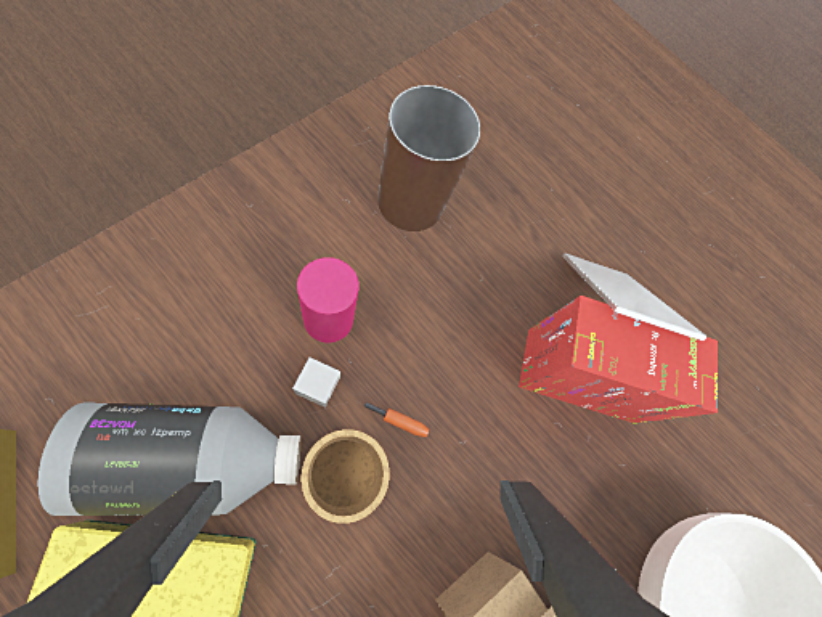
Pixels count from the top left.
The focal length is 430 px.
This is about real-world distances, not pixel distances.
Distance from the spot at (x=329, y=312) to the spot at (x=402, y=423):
10.7 centimeters
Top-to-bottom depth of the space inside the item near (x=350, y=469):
5.5 centimeters
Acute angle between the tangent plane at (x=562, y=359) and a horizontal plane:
90°
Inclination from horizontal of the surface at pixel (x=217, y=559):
0°
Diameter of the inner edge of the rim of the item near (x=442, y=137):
6.4 centimeters
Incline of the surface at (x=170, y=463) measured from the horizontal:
5°
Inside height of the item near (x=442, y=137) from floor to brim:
9.7 centimeters
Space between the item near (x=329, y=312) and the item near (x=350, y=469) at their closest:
7.2 centimeters
